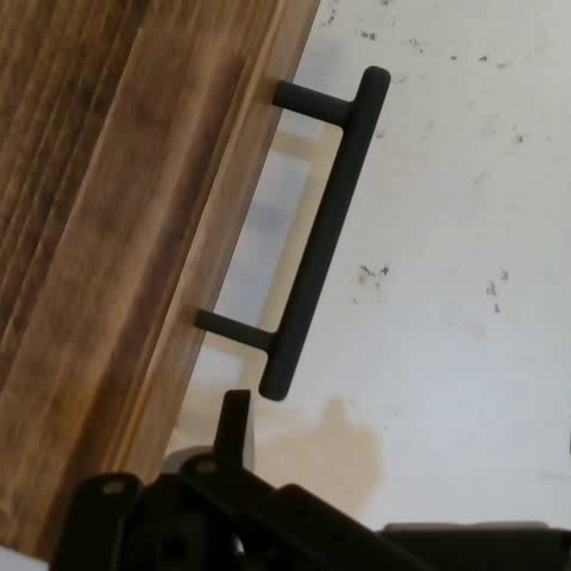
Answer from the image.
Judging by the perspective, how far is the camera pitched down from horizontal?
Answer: about 81°
